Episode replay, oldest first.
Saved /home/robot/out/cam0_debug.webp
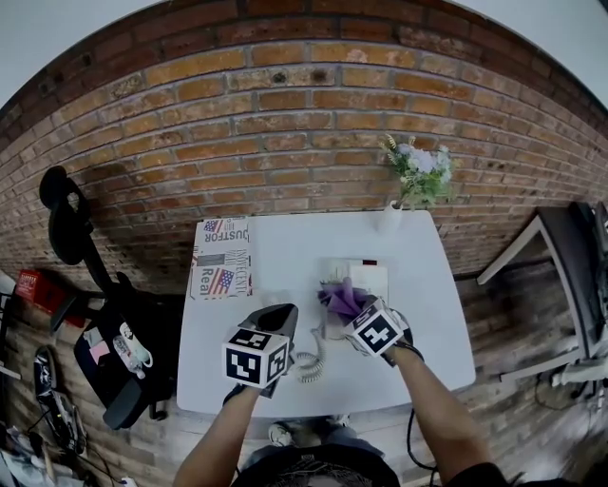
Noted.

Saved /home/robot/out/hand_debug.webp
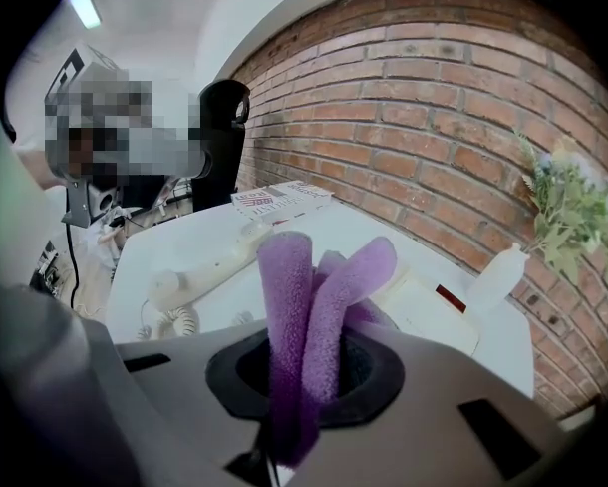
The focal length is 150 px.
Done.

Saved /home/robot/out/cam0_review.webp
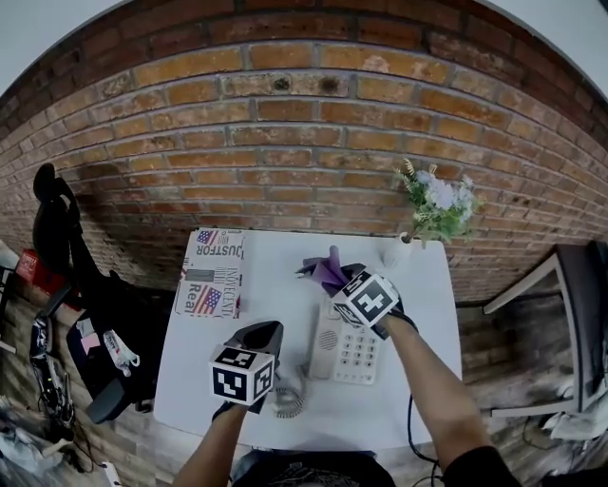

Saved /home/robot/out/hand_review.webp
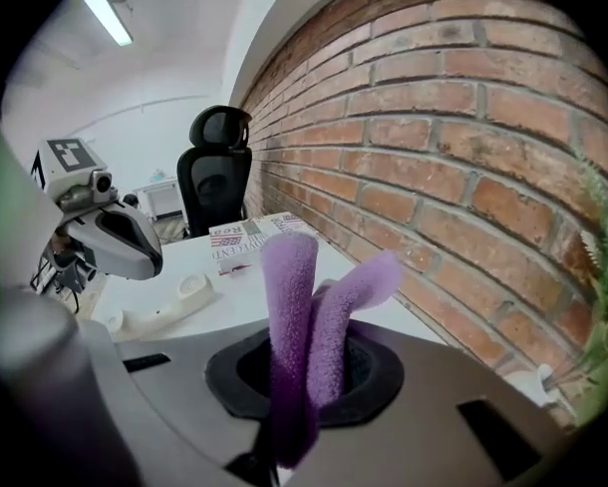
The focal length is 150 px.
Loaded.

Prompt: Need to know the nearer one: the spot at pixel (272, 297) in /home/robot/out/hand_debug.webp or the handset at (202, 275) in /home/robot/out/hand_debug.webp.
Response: spot at pixel (272, 297) in /home/robot/out/hand_debug.webp

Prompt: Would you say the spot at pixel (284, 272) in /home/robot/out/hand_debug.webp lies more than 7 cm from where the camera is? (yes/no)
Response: yes

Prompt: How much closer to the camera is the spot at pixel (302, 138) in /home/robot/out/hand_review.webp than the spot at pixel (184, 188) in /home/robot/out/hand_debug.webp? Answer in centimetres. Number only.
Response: 183.1

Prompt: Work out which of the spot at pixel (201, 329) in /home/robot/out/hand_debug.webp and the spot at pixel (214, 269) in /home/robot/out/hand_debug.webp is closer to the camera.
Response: spot at pixel (201, 329) in /home/robot/out/hand_debug.webp

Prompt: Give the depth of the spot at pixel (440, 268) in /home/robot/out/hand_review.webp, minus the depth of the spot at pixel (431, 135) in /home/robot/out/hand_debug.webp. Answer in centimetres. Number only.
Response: -3.8

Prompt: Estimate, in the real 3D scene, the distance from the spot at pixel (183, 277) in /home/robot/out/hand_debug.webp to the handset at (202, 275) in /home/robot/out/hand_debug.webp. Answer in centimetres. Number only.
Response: 2.7

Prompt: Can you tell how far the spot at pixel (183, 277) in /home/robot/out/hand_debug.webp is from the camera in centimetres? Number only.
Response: 15.9

